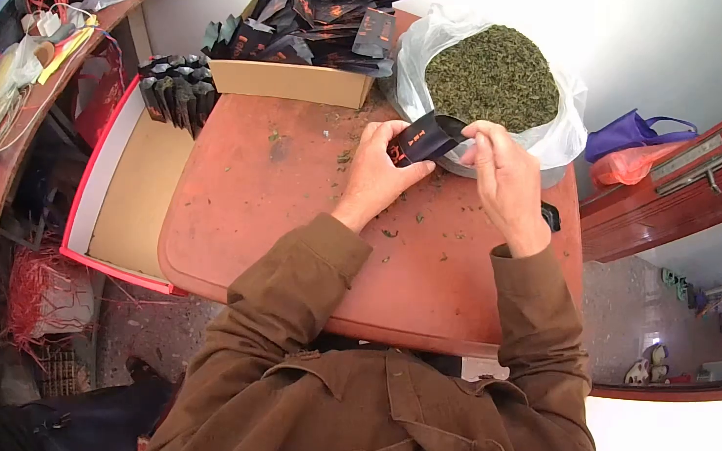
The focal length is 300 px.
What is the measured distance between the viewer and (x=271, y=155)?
17.38 inches

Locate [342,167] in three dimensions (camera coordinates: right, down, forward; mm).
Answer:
(-29, -87, 451)

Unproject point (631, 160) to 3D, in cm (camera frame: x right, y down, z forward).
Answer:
(65.9, -17.1, 50.5)

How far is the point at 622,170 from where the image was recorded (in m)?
0.517

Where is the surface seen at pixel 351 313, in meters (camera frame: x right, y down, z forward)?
(-0.014, 0.122, 0.405)

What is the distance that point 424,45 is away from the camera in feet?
1.135

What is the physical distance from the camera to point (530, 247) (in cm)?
28.6

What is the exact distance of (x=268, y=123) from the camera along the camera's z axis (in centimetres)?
45.7

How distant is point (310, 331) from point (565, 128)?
47.8 cm

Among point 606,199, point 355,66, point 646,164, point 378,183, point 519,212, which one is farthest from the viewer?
point 606,199

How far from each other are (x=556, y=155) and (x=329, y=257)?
0.368 meters

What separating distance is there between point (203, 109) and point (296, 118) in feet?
0.876

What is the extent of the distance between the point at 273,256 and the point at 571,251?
1.771 ft

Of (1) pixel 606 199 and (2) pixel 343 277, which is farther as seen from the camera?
(1) pixel 606 199

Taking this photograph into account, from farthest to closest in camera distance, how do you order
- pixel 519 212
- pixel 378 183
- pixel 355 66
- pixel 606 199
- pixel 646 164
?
pixel 606 199, pixel 646 164, pixel 355 66, pixel 378 183, pixel 519 212

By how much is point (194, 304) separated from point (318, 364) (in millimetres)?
945

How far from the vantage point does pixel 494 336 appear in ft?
1.361

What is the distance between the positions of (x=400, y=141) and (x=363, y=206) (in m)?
0.106

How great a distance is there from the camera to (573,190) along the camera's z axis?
55.5 centimetres

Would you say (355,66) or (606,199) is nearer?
(355,66)

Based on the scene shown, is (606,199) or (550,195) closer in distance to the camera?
(550,195)

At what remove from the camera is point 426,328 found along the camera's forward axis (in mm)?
408

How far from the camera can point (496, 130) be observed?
0.858 feet
